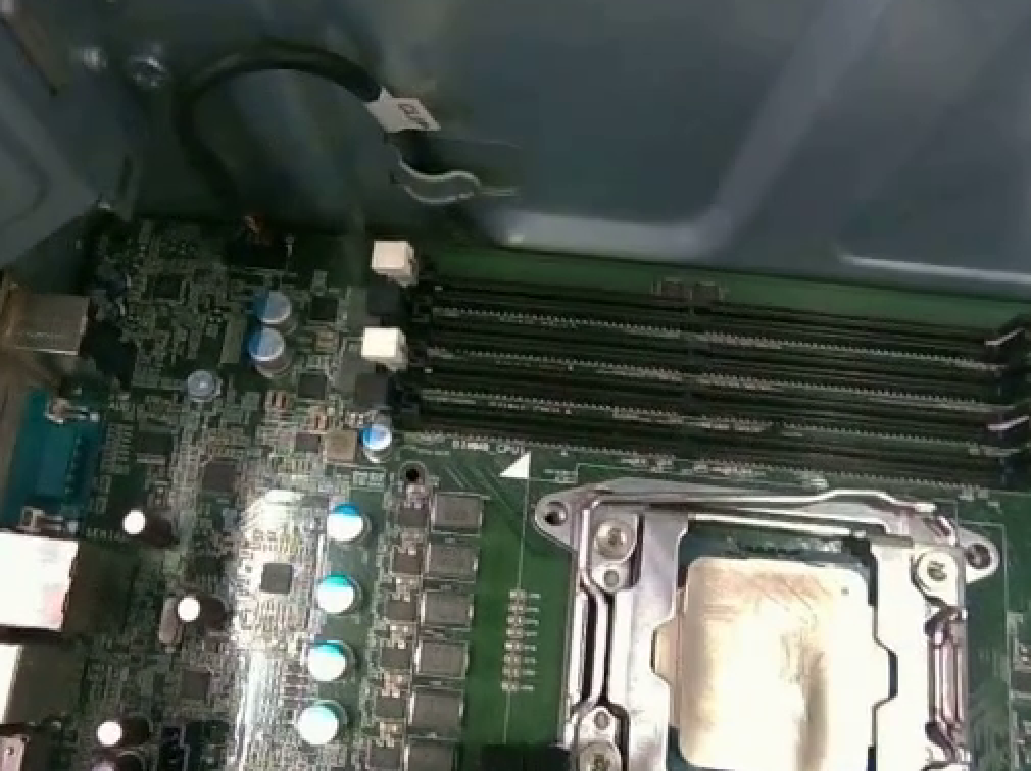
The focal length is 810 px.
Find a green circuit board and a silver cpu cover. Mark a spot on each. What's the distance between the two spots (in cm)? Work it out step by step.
Green circuit board: at (250, 466), depth ~ 18.0 cm
Silver cpu cover: at (766, 684), depth ~ 16.4 cm
Gap across the image ~ 11.8 cm
Depth gap = 18.0 - 16.4 = 1.6 cm
Distance = sqrt(gap across the image**2 + depth gap**2) = sqrt(11.8**2 + 1.6**2) = 11.9 cm
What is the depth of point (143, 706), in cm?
16.9
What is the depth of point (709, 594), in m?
0.17
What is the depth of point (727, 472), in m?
0.18
